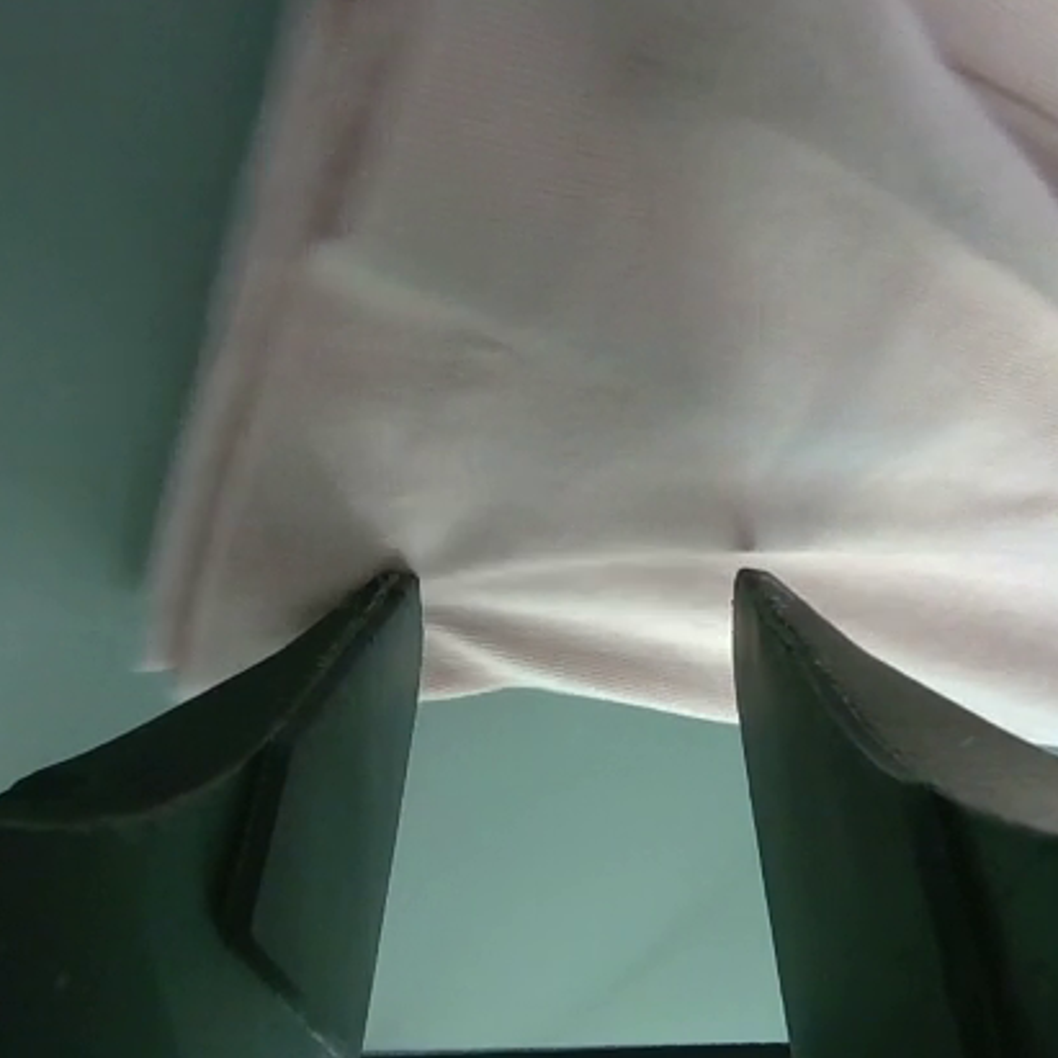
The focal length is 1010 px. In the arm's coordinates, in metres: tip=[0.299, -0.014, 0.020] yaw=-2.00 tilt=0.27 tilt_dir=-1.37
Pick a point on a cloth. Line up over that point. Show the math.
Cloth: at (670, 258)
Spot straight below the gripper: (567, 575)
Offset right in the image ≈ 0.013 m
Offset up in the image ≈ 0.053 m
Image right, in the arm's axes = (cos(yaw), sin(yaw)) = (cos(-2.00), sin(-2.00)) = (-0.416, -0.909)
Image up, in the arm's axes = (-sin(yaw), cos(yaw)) = (0.909, -0.416)
Move = offset right · image right + offset up · image up = 0.013 · (-0.416, -0.909) + 0.053 · (0.909, -0.416) = (0.043, -0.034) m
New position = tip + move = (0.299, -0.014) + (0.043, -0.034) = (0.342, -0.048) m
Distance to move = √(0.043² + (-0.034)²) = 0.055 m
Already lined up (within 0.02 m)? 0.055 ≥ 0.02, so no
